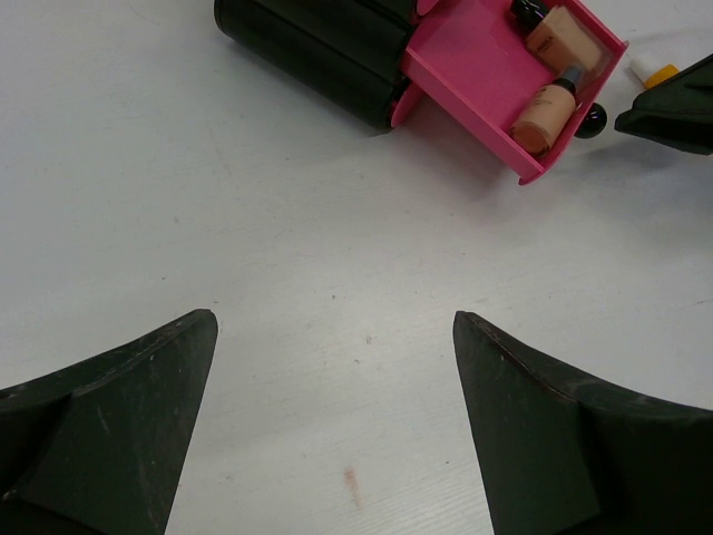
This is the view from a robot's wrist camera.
Operator: Let me know the depth of the drawer at <468, 78>. A rough figure will do. Spell it out.
Robot: Thirty-seven centimetres.
Operator: Depth to the surface at <584, 126>, please. A rough figure will do. Spell it out.
Robot: Thirty-eight centimetres.
Operator: State how much farther from the camera the surface at <247, 264> is than the surface at <566, 372>. A rough figure will do. Spell it out.
Robot: Twenty-seven centimetres.
Operator: Answer this for the image: the surface at <410, 62> closer to the camera than the surface at <583, 377>? Answer yes or no.
Robot: No.
Operator: What's the distance between the surface at <276, 351> and the drawer at <468, 78>? A rough figure will do. Spell it out.
Robot: Twenty-eight centimetres.
Operator: Which is nearest the camera out of the surface at <580, 243> and the surface at <276, 351>?
Robot: The surface at <276, 351>.
Operator: how far is it the surface at <580, 243> to the surface at <583, 377>
A rough figure will do. Spell it out.
Robot: Thirty-six centimetres.
